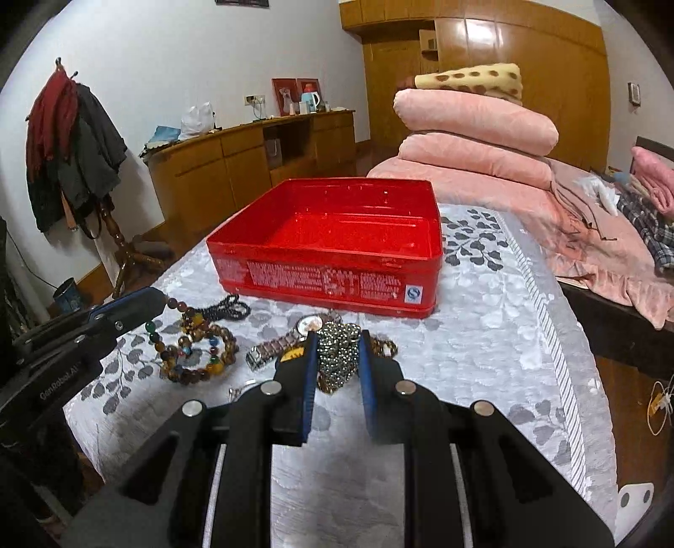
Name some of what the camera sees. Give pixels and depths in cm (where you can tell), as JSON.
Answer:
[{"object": "wristwatch", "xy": [291, 337], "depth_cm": 22.4}, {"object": "beads", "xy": [185, 321], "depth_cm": 22.8}, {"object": "black bead strand", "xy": [228, 310]}]

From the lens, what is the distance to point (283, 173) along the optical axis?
1.948 m

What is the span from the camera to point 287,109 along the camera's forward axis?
7.433 ft

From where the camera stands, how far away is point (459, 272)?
28.3cm

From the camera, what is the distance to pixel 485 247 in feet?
1.054

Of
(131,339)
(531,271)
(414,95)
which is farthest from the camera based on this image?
(414,95)

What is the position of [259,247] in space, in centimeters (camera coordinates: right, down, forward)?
(-7.4, -2.8, 23.5)

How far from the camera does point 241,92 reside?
177.5 centimetres

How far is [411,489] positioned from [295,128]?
254.0 centimetres

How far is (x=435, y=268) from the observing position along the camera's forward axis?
0.202m

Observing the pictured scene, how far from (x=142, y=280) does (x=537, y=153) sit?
205.0 centimetres

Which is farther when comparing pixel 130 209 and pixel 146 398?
pixel 130 209

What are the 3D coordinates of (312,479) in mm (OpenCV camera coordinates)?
(-16, 130, 127)

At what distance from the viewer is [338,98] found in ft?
9.388

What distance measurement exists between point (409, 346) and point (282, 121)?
2058 millimetres

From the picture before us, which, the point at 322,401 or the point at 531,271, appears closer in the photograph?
the point at 322,401

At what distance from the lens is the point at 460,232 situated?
36.2 centimetres

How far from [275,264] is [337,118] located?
8.633ft
